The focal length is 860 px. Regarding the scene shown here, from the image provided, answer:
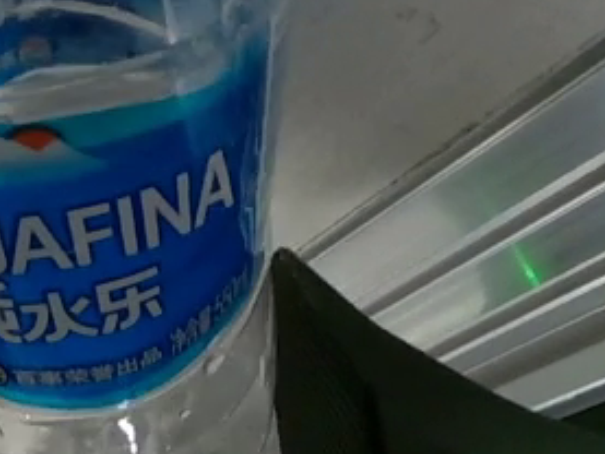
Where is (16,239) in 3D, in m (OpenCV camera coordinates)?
(-0.032, 0.001, 0.094)

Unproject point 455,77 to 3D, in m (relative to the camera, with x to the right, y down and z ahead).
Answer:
(0.025, -0.025, 0.146)

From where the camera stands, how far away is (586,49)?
0.14m

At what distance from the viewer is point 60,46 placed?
0.09 m

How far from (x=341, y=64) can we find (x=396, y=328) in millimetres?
89

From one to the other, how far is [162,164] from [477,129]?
3.10 inches

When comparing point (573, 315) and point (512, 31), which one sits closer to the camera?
point (512, 31)

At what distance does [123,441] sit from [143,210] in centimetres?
5.3

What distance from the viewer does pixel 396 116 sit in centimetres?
15.3

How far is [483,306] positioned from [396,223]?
4.0cm

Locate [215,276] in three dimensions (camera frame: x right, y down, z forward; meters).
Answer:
(-0.012, 0.006, 0.112)

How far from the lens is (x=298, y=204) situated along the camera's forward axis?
171 millimetres

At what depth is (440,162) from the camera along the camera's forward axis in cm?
16.3

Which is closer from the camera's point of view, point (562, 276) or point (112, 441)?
point (112, 441)

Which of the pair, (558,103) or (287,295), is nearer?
(287,295)

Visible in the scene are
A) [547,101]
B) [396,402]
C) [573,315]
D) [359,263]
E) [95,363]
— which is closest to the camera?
[396,402]

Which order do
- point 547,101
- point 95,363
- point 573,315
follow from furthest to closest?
point 573,315 → point 547,101 → point 95,363

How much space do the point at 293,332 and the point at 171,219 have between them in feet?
0.10

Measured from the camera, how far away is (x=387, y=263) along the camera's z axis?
0.19 metres

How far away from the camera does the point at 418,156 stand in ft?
0.53

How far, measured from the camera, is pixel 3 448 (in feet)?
0.42

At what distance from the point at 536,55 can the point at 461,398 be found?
0.07 metres

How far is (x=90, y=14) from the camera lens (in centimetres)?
8.6
